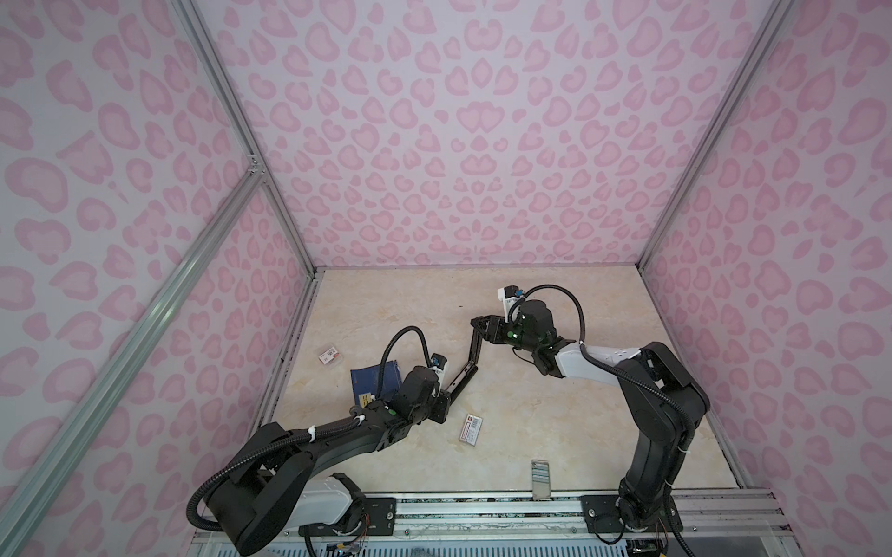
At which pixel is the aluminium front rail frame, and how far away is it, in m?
(444, 526), 0.738 m
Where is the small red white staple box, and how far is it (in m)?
(330, 354), 0.972 m
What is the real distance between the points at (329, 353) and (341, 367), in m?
0.05
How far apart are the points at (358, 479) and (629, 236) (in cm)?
109.4
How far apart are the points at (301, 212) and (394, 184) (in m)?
0.32
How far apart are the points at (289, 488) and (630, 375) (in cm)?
48.3
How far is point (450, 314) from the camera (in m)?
1.10
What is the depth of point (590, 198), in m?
1.07
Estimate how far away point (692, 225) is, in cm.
102.7
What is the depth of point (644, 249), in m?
1.22
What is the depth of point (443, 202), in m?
1.07
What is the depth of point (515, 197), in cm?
106.4
